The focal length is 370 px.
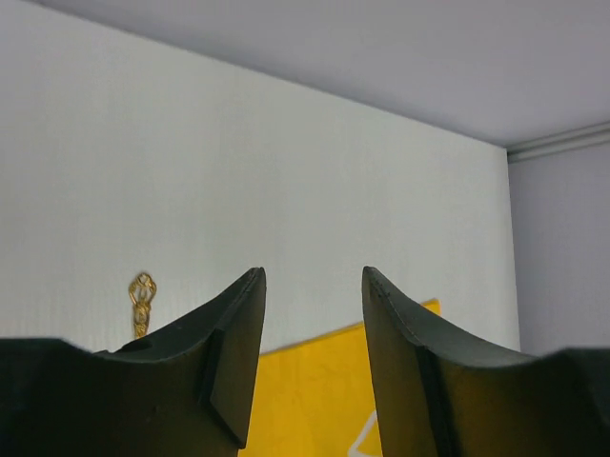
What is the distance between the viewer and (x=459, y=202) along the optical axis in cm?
59.7

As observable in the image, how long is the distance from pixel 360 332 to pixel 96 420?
0.420m

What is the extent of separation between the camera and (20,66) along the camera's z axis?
26.7 cm

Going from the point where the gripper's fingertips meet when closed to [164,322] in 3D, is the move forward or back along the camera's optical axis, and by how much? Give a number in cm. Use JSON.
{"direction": "forward", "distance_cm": 16.1}

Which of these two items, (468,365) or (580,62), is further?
(580,62)

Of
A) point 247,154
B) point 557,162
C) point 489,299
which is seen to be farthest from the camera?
point 557,162

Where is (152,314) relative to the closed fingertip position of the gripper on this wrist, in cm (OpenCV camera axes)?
(-13.0, 5.2, 15.7)

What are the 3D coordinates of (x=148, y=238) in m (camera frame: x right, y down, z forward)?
(-0.135, 0.008, 0.309)

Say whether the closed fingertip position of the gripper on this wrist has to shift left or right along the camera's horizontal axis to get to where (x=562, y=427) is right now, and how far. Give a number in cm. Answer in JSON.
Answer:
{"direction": "right", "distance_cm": 2.2}

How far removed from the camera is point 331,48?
349 millimetres

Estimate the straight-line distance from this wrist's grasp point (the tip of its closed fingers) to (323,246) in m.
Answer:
0.272

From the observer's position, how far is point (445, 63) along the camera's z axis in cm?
38.0

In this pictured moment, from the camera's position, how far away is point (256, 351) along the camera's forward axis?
0.129 m

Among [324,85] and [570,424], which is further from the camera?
[324,85]

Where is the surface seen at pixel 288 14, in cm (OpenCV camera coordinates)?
(-1.7, -17.3, 29.8)

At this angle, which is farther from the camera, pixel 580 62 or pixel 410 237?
pixel 410 237

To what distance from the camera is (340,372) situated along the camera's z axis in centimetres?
41.7

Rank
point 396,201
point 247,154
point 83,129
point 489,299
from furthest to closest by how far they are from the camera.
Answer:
point 489,299
point 396,201
point 247,154
point 83,129

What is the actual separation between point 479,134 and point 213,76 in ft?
1.482

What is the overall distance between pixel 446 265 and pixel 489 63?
11.36 inches

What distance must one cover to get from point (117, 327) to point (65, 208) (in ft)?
0.325

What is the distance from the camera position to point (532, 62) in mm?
379

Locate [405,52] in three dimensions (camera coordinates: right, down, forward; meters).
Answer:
(0.093, -0.171, 0.359)

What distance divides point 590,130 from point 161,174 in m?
0.675

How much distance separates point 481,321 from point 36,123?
631 millimetres

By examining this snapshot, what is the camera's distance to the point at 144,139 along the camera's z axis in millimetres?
314

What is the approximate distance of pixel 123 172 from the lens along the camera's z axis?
0.302 m
